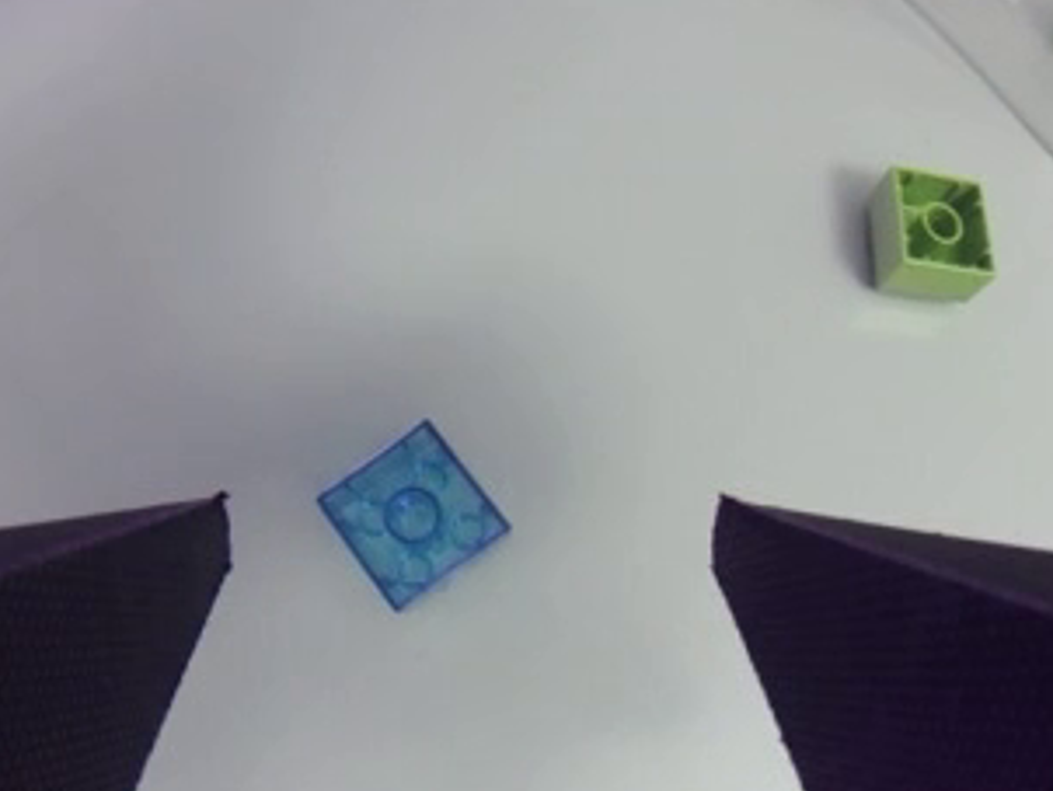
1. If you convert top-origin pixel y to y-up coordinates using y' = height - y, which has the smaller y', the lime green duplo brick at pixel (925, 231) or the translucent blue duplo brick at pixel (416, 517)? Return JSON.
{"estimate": "the translucent blue duplo brick"}
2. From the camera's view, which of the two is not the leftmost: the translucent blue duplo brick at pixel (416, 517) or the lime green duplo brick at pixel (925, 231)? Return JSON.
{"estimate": "the lime green duplo brick"}
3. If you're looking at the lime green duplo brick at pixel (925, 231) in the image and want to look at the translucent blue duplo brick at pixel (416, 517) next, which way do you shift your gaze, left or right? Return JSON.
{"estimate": "left"}
